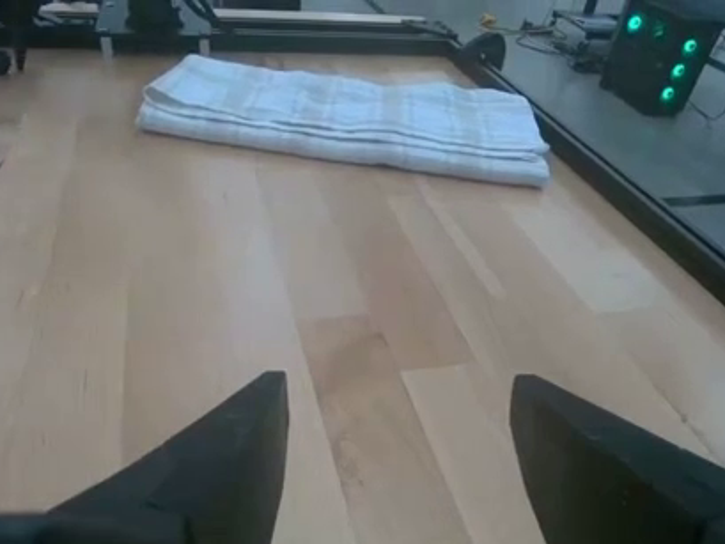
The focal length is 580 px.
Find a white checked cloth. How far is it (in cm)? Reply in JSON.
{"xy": [440, 130], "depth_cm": 50.5}
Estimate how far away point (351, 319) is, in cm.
33.3
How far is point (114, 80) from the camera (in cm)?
57.4
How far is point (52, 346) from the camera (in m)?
0.294
